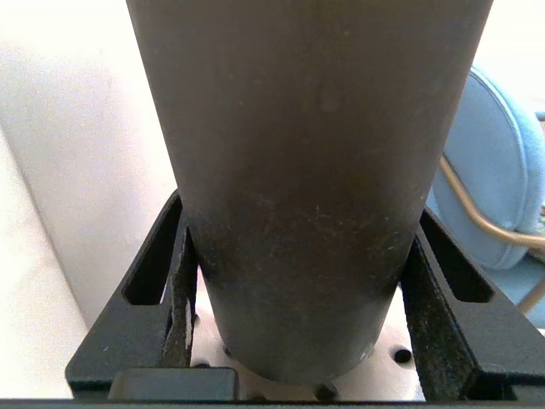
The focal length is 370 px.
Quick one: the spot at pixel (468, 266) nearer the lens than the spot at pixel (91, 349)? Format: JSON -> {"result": false}
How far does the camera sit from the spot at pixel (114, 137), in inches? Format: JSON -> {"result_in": 4.9}
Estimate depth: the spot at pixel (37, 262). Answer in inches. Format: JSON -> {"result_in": 4.0}
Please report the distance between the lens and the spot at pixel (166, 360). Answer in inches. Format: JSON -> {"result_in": 3.1}
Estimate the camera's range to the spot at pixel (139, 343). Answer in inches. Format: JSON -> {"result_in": 3.1}
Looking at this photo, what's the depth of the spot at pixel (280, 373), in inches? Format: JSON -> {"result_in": 5.3}
